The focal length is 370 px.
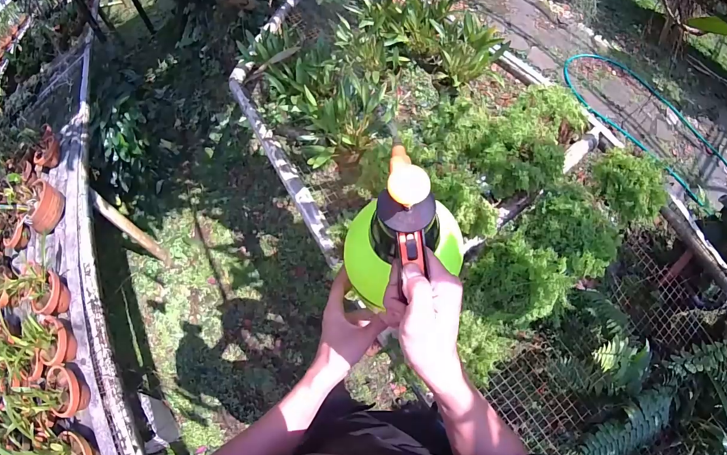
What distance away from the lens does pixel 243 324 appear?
5.048ft

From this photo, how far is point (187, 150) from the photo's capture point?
2.031 meters

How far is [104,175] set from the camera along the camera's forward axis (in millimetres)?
1738

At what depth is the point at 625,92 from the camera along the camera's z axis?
1.677m

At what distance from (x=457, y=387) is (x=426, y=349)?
0.063m

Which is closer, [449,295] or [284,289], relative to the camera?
[449,295]

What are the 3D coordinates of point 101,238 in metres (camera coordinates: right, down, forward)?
(-1.583, 0.114, 1.822)

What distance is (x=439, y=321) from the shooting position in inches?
11.80

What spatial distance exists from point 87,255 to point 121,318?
80.4cm

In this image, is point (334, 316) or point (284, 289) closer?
point (334, 316)

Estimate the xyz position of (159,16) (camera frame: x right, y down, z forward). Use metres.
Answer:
(-1.829, -1.845, 2.507)

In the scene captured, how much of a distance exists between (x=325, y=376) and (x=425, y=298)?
21.6 cm

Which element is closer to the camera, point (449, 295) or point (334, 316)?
point (449, 295)

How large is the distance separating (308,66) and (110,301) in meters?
1.626

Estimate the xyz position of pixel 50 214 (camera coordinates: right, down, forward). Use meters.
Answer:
(-1.092, -0.006, 0.942)

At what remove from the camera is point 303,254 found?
5.509ft

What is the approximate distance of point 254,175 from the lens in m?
1.899

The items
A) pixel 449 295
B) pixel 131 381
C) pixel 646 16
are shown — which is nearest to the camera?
pixel 449 295

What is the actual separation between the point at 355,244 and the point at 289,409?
0.226 meters

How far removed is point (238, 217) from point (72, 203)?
878mm

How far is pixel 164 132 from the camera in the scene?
2.034 m

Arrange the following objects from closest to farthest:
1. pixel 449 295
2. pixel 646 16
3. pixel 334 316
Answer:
pixel 449 295 < pixel 334 316 < pixel 646 16

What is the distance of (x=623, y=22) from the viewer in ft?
6.187
